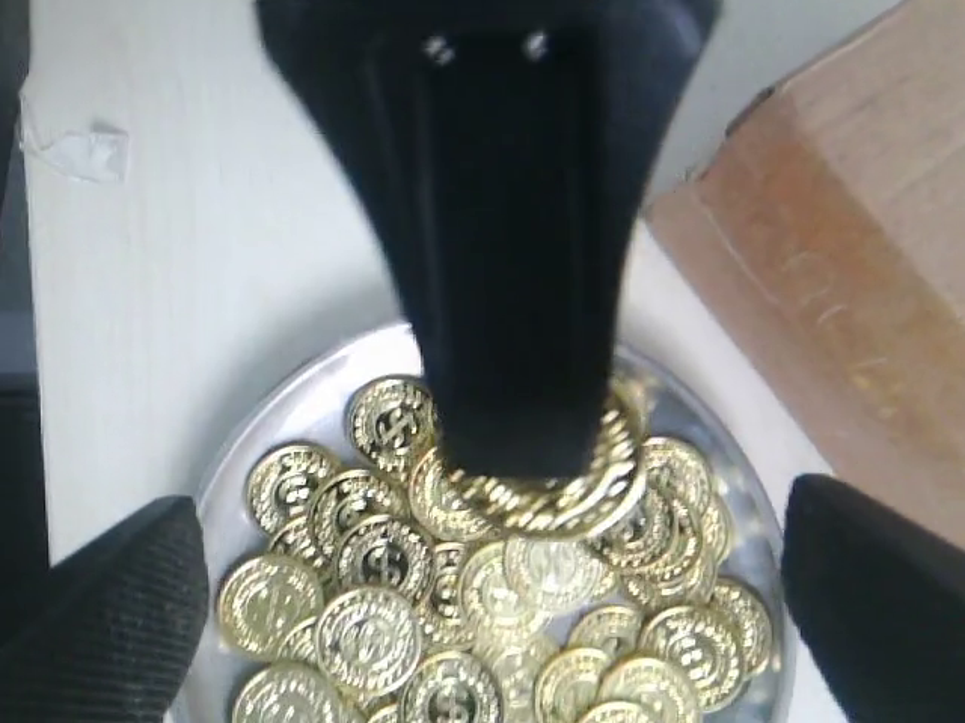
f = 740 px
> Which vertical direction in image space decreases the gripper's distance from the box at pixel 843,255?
Up
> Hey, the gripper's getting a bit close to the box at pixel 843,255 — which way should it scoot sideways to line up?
Right
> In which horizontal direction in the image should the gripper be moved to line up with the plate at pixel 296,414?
Left
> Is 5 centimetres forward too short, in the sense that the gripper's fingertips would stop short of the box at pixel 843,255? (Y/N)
Y
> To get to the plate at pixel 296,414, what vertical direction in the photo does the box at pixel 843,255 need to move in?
Down
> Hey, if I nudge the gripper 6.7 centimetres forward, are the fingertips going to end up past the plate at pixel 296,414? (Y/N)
N
